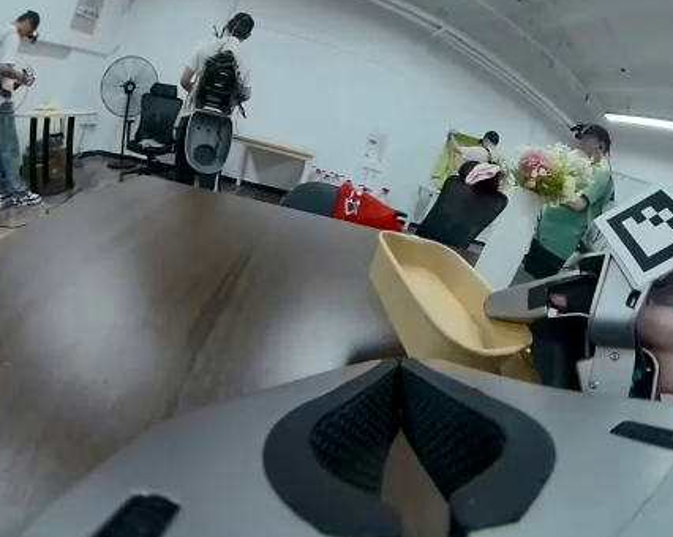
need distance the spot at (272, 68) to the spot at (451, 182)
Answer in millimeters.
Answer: roughly 2602 millimeters
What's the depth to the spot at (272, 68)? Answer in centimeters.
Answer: It's about 235.7 centimeters away.
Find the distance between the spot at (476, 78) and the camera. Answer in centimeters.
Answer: Its depth is about 236.7 centimeters.
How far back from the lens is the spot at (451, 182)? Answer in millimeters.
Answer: 1434 millimeters, roughly.
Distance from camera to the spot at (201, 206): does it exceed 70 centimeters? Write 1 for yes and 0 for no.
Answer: 0
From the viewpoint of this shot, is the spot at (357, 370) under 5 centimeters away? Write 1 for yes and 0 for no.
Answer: 0
